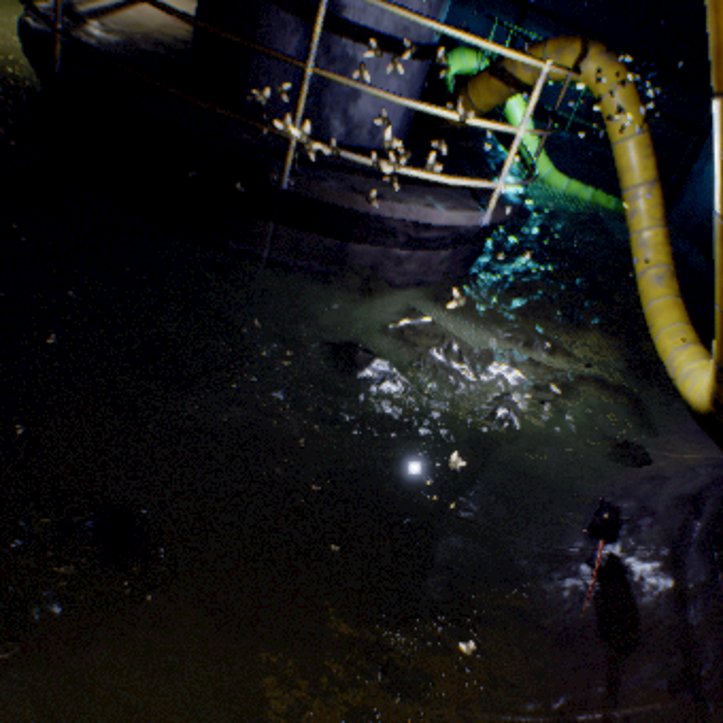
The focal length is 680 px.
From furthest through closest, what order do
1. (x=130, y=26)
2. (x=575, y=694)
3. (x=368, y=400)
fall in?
(x=130, y=26) → (x=368, y=400) → (x=575, y=694)

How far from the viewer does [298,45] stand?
6.19 metres

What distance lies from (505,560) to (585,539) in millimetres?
560

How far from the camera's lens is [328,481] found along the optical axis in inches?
155

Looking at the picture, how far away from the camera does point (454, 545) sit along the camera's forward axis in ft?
11.6

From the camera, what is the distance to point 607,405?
5.52 metres

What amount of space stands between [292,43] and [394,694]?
535 centimetres

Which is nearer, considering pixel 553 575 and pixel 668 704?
pixel 668 704

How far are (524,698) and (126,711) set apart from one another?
160 cm

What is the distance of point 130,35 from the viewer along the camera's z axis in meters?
7.58

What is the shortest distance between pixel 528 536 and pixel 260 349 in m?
2.24

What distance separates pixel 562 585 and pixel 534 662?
57cm

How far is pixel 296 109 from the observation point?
16.6 ft

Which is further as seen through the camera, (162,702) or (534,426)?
(534,426)

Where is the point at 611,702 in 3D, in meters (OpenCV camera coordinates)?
(1.07, 1.46, 2.65)

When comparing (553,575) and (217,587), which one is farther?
(553,575)

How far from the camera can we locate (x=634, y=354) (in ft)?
21.3

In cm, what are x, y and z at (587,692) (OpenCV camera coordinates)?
(99, 145, 272)

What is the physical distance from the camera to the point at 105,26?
7.52m

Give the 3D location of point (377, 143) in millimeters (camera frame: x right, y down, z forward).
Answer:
(192, -2023, 6891)

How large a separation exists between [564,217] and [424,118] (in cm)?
268

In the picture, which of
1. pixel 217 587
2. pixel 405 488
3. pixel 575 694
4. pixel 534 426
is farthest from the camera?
pixel 534 426

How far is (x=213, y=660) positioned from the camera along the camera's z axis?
8.95 ft
